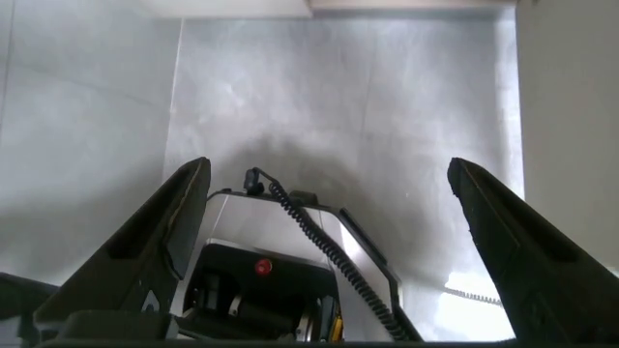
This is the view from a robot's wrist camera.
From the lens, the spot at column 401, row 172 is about 27.6 in away.
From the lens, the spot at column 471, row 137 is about 26.0 in away.
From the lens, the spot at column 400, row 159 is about 27.7 in away.
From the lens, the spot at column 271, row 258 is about 21.3 in away.
